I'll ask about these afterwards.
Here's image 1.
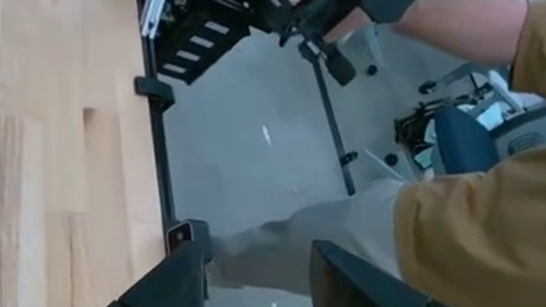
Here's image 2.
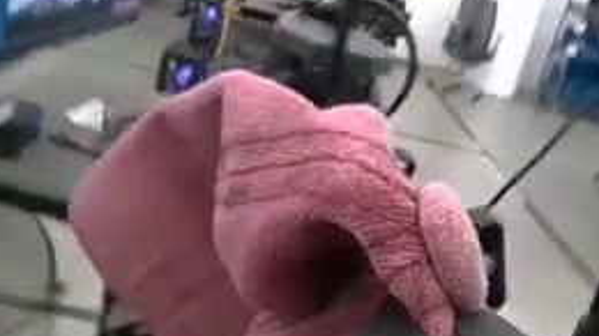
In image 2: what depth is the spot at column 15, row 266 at Approximately 225.5 centimetres.
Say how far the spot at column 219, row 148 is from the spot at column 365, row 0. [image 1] 152.0 centimetres or so.
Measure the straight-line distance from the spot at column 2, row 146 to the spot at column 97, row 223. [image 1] Roughly 12.3 centimetres.
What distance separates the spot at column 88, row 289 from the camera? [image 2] Somewhere near 250.7 centimetres.
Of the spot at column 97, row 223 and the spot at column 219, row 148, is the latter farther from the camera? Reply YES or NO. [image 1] YES
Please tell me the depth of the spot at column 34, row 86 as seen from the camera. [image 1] 49.1 centimetres.
